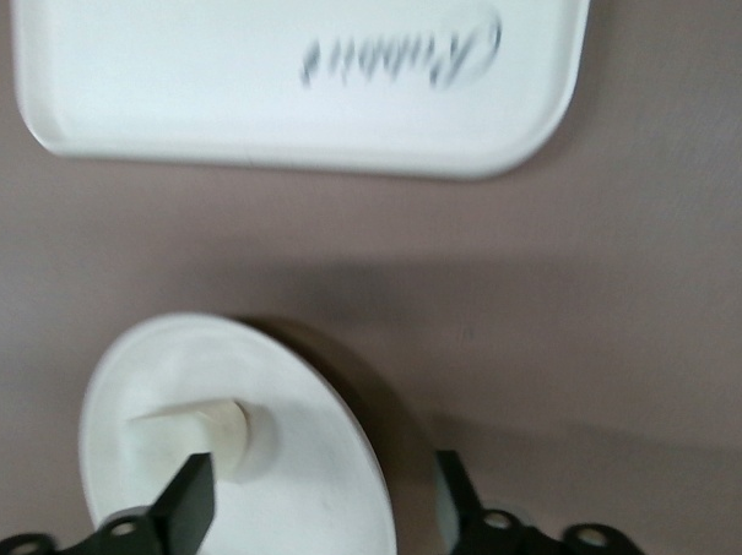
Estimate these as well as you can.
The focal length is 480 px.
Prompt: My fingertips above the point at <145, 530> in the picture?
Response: yes

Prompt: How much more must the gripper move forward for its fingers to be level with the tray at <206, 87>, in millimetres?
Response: roughly 89 mm

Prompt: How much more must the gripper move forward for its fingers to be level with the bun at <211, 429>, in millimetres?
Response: roughly 53 mm

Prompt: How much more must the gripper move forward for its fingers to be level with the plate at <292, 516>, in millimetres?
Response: roughly 70 mm

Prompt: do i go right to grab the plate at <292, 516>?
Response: no

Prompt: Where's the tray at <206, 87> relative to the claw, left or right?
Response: left

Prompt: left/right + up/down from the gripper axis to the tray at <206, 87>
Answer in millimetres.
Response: left 62 mm, then up 154 mm

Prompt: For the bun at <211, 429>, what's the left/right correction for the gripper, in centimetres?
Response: left 5.4 cm

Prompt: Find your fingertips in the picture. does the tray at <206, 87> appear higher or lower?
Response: higher

